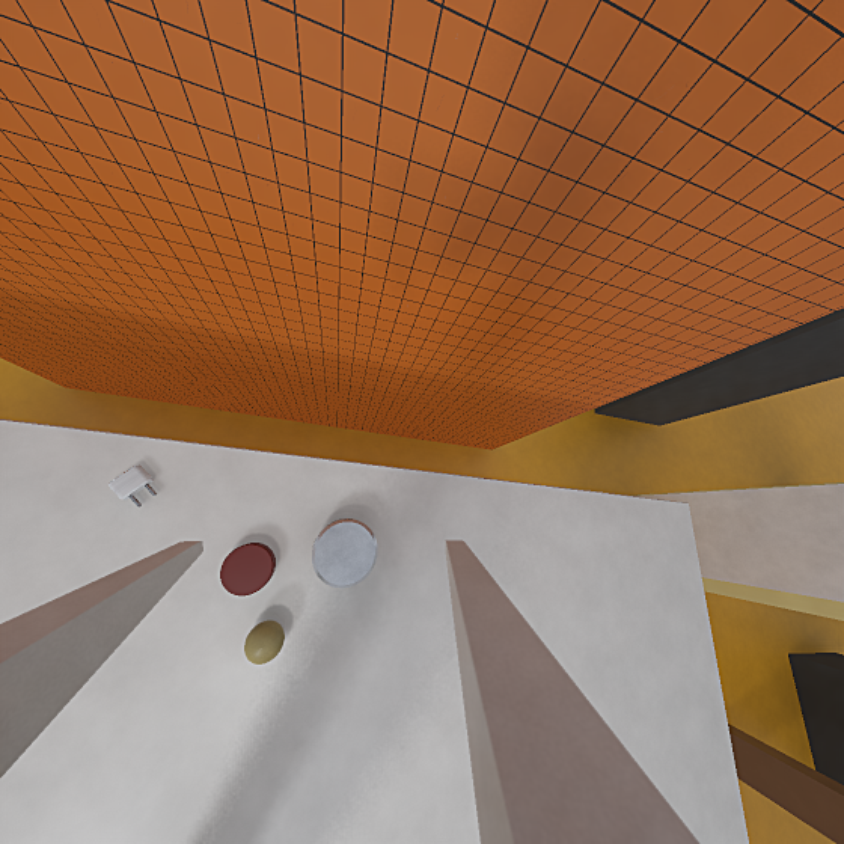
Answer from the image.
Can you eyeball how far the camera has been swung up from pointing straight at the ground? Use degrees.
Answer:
22
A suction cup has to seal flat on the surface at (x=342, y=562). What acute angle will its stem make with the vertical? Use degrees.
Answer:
0
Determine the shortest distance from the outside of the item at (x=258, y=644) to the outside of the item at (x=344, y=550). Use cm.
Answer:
6.6
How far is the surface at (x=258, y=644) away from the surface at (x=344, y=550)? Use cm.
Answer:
12.9
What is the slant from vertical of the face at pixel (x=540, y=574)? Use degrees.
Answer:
90
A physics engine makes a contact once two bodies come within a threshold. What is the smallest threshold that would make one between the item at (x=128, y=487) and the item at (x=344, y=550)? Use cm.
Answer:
20.6
